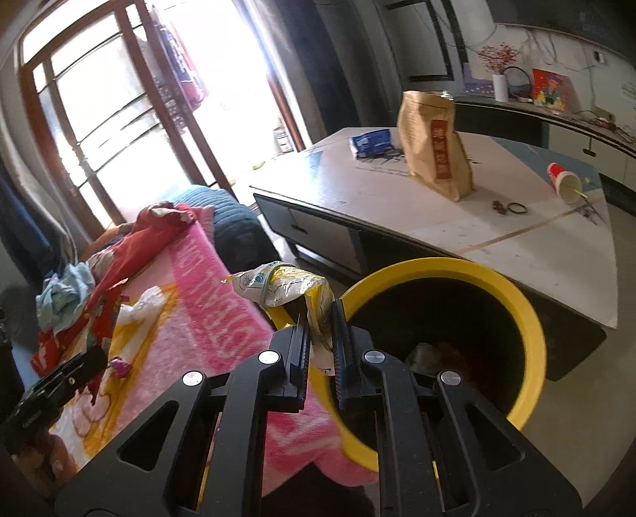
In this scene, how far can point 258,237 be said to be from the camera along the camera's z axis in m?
0.770

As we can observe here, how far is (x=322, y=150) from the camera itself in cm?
110.2

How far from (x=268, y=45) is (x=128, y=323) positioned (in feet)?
6.015

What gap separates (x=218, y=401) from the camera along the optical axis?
64 mm

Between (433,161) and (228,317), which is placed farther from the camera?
(433,161)

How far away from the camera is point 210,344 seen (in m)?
0.260

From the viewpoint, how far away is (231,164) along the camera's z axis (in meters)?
2.425

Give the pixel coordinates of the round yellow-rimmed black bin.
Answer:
(529, 318)

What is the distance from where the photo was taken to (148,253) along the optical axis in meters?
0.508

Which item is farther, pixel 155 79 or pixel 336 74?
pixel 336 74

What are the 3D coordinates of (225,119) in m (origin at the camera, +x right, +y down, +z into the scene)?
(-0.927, -1.346, 2.071)

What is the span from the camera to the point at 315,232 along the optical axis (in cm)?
83.4

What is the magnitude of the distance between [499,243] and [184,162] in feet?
5.688

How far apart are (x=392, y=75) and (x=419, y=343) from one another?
1.987 m

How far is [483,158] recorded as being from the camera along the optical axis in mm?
606

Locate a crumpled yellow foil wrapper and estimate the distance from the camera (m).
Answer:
(292,292), 0.117 m

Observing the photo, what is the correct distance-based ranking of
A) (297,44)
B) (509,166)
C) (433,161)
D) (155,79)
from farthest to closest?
(297,44) → (155,79) → (509,166) → (433,161)

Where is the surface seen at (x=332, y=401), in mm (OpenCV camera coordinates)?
(15, 158, 229)

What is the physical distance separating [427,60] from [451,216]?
1.932m
